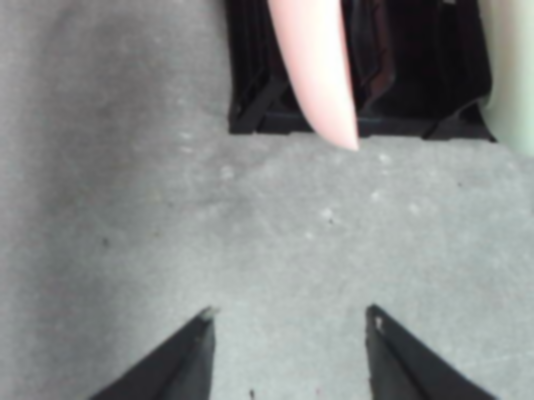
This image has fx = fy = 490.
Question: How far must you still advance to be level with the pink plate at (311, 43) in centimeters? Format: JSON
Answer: {"estimate_cm": 12.5}

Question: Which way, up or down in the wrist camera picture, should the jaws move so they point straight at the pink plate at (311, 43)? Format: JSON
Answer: {"estimate": "up"}

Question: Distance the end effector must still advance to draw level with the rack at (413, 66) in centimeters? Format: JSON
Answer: {"estimate_cm": 29.1}

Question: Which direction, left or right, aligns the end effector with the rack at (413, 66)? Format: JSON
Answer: {"estimate": "right"}

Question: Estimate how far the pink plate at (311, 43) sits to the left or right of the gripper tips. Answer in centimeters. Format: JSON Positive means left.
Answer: {"left_cm": -0.8}

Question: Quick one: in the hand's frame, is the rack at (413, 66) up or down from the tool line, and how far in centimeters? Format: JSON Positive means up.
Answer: {"up_cm": 3.9}

